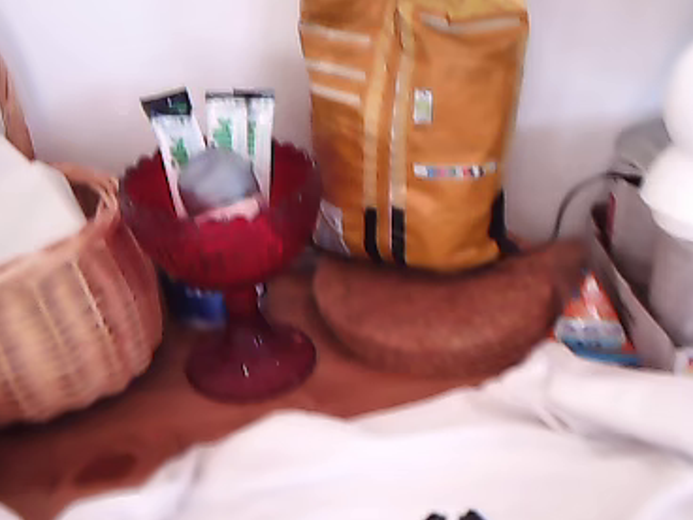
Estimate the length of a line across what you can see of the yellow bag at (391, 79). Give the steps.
True span ≈ 14.2 cm
Edges: (311, 85), (519, 71)
Apparent span = sqrt((519 - 311)^2 + (85 - 71)^2) = 208 px
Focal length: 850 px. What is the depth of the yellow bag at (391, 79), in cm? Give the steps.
Depth = focal length * true span / apparent span = 850 * 14.2 / 208 = 58.0 cm
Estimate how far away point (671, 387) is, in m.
0.53
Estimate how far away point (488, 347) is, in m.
0.59
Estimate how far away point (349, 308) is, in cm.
61.6
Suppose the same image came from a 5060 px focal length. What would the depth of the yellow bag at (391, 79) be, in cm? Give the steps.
Depth = focal length * true span / apparent span = 5060 * 14.2 / 208 = 345.4 cm
